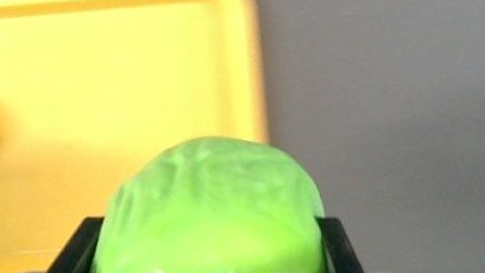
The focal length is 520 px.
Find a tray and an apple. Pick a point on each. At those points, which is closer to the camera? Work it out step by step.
Tray: at (70, 76), depth: about 45.2 cm
Apple: at (206, 250), depth: about 12.4 cm
Compare the depths: 12.4 < 45.2
Answer: apple
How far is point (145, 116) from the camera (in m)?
0.456
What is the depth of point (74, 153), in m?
0.461
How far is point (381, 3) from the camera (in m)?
0.442
